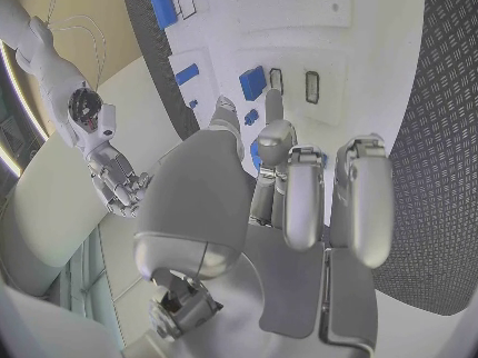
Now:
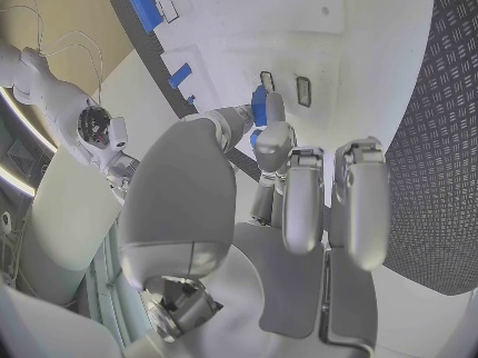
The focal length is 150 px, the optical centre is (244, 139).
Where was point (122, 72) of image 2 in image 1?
[124, 77]
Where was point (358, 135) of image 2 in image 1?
[360, 132]
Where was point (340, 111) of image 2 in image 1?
[346, 107]
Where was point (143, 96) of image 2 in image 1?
[142, 105]
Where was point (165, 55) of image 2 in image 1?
[172, 57]
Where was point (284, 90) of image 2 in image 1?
[292, 87]
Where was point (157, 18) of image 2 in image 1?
[172, 16]
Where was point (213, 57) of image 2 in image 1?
[223, 57]
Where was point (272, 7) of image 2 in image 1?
[288, 4]
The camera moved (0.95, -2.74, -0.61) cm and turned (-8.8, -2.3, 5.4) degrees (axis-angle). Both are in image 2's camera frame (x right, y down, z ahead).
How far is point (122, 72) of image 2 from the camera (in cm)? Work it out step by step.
In image 1: (124, 77)
Lens distortion: too large to triangulate
Depth: about 107.4 cm
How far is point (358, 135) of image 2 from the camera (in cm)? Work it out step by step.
In image 1: (360, 132)
Lens distortion: too large to triangulate
Depth: about 10.3 cm
